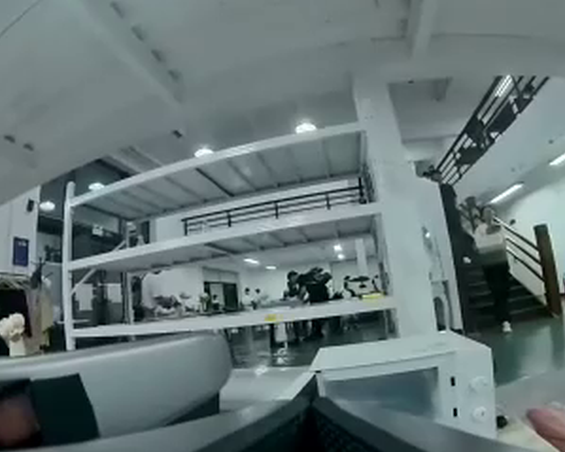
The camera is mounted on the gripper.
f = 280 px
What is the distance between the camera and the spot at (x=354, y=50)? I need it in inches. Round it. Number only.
78
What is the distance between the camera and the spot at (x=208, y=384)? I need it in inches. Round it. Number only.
4
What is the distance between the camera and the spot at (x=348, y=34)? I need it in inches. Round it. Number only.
76
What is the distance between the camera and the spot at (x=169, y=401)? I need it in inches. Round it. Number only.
3
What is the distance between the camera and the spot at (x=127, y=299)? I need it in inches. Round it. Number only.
83
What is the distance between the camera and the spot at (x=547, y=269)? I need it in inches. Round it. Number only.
111
